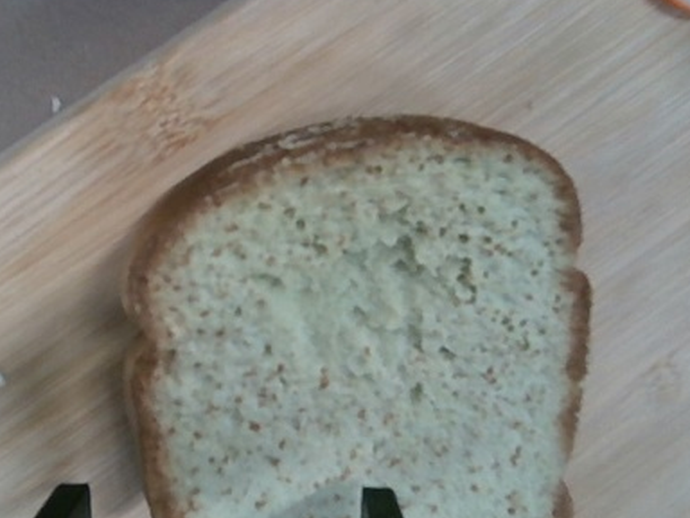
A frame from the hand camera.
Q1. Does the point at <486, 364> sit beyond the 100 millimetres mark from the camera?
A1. Yes.

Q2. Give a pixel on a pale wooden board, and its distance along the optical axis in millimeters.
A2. <20, 299>, 135 millimetres

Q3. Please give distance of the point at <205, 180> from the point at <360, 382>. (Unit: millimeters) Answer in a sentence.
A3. They're about 55 millimetres apart.

